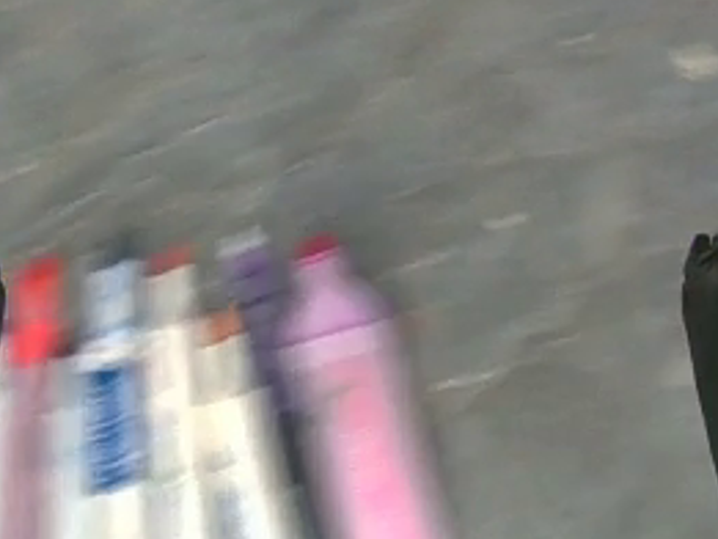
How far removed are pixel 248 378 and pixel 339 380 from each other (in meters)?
0.022

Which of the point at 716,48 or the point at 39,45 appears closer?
the point at 39,45

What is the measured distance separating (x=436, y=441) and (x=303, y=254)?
5.6 centimetres

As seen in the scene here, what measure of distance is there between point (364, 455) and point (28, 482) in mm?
77

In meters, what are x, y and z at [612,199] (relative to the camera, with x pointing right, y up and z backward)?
(0.066, 0.019, -0.312)

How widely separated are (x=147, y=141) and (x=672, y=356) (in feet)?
0.474

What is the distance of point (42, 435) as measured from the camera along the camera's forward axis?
11.10 inches

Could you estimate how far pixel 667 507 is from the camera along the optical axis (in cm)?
30.4

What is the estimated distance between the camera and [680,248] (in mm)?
312

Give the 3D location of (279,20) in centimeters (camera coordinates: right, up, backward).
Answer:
(-2.1, 6.5, -30.7)

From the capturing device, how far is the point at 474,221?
12.07 inches

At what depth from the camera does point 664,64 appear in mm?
318

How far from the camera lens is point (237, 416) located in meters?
0.284

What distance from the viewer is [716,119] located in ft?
1.043

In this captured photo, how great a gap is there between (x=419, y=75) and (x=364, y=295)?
6.0cm

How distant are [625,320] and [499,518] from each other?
0.059 m

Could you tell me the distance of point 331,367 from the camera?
0.934ft

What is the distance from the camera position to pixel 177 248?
29.7 centimetres

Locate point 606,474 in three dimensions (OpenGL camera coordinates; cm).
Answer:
(6.1, -5.0, -30.3)
